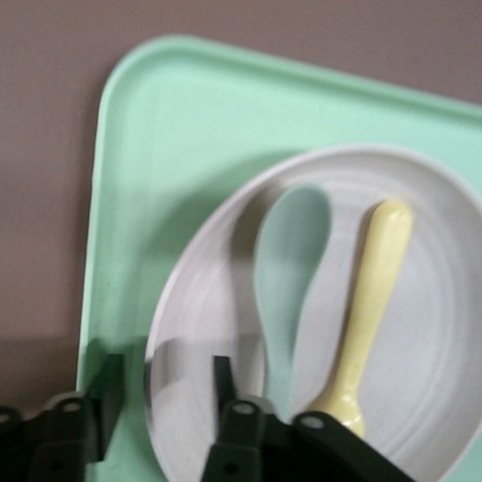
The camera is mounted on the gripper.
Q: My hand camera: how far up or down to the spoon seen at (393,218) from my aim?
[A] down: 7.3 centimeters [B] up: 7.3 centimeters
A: [B] up: 7.3 centimeters
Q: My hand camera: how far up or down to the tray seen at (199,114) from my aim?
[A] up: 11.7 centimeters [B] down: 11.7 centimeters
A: [A] up: 11.7 centimeters
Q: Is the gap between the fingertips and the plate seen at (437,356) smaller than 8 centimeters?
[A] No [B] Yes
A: [A] No
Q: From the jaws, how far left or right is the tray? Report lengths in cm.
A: Right: 1.3 centimeters
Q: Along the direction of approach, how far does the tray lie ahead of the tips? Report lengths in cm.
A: 1.0 centimeters
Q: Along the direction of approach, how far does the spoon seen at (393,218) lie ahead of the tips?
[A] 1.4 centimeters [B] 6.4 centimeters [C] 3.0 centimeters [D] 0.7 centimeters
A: [C] 3.0 centimeters
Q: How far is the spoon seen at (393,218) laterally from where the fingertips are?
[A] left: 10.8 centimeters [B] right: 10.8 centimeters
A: [B] right: 10.8 centimeters
